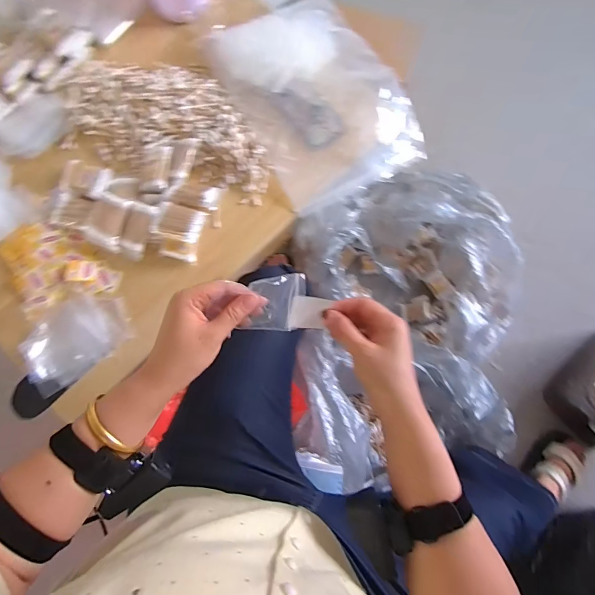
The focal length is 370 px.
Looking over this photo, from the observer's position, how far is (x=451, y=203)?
46.11 inches

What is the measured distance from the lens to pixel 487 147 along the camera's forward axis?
1539mm

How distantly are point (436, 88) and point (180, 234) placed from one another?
1.498 metres

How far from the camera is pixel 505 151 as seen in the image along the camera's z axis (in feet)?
4.882

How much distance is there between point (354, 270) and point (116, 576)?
103.2cm

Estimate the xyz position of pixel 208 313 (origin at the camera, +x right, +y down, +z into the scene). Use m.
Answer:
(-0.088, 0.016, 0.355)

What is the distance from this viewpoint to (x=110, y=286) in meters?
0.577

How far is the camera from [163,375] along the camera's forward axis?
0.325 m

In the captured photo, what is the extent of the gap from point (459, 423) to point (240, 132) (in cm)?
84.5

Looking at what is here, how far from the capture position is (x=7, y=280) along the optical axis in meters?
0.570

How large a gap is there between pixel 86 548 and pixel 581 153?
161.4cm

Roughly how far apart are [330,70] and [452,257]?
0.621 metres

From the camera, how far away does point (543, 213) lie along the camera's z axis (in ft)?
4.526

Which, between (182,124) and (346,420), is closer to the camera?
(182,124)

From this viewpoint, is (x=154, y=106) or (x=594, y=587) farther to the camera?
(x=594, y=587)

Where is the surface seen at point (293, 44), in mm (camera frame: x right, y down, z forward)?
(-10, -458, 682)

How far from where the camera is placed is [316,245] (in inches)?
40.54

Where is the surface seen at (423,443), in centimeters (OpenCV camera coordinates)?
(11.2, 13.2, 33.6)

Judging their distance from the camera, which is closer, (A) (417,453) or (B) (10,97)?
(A) (417,453)

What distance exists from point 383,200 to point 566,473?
0.880 m

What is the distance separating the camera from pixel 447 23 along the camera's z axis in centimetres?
151.5

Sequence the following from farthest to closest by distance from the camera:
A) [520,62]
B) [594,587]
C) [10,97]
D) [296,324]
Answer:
[520,62] → [594,587] → [10,97] → [296,324]

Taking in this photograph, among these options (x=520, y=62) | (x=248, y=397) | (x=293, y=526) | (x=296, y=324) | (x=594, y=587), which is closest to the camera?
(x=293, y=526)
